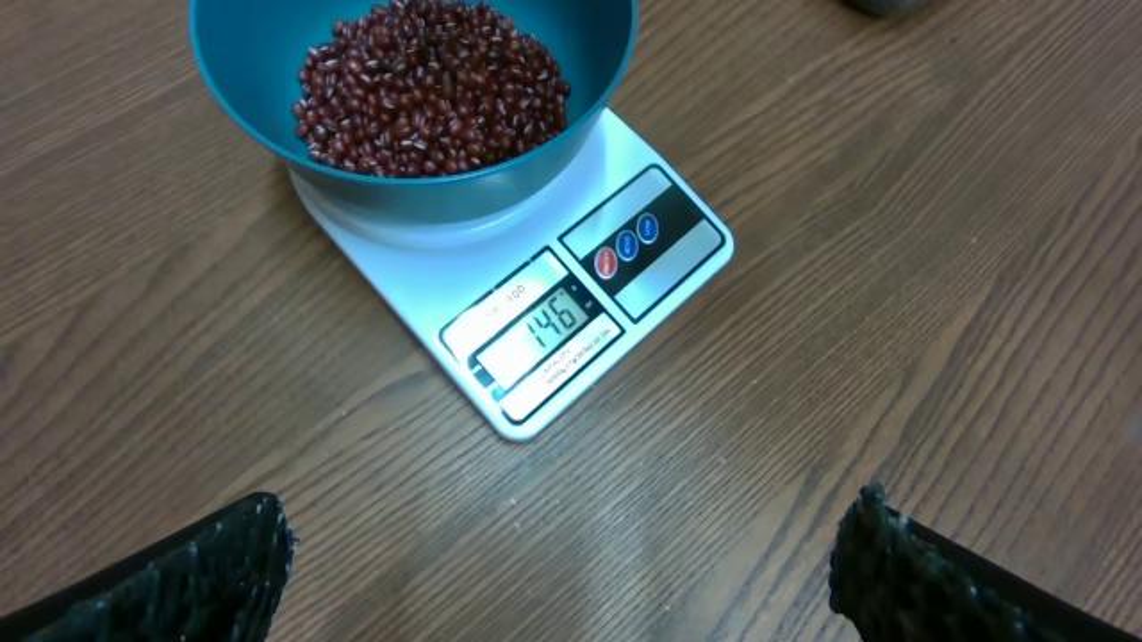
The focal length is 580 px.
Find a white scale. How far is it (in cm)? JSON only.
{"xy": [532, 288], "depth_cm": 27.1}
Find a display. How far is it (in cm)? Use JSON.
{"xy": [554, 320], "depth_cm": 26.9}
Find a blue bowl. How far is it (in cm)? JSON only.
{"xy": [252, 34], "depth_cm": 24.0}
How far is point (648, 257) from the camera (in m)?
0.283
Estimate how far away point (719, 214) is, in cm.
31.4
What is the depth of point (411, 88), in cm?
25.8
